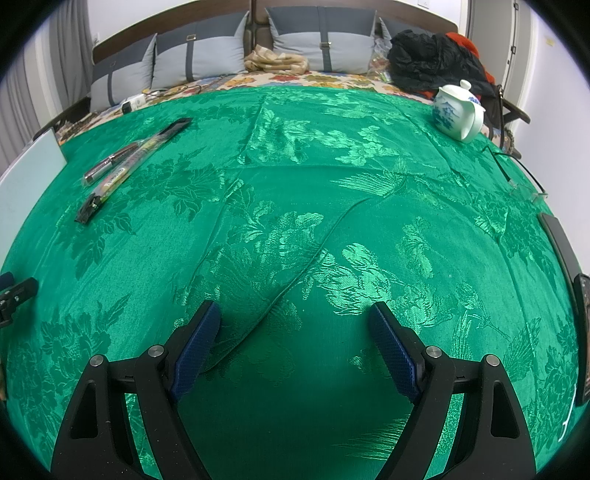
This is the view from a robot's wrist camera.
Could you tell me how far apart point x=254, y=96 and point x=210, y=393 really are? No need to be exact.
Best guess: 17 in.
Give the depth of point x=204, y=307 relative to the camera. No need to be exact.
4 in, roughly.
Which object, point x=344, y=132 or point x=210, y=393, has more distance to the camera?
That would be point x=344, y=132.
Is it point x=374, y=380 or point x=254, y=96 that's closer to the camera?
Should be point x=374, y=380.
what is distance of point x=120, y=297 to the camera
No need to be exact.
Its depth is about 5 in.
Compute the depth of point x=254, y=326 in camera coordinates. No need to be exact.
I'd estimate 5 in.
